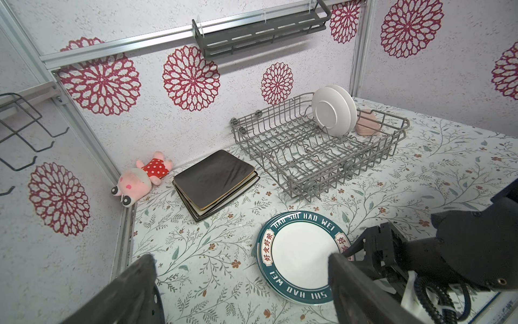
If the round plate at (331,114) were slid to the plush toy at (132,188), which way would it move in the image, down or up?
Down
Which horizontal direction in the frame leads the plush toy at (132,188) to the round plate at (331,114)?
Right
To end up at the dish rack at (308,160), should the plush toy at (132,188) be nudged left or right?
Right
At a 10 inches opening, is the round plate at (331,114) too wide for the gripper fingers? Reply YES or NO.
NO
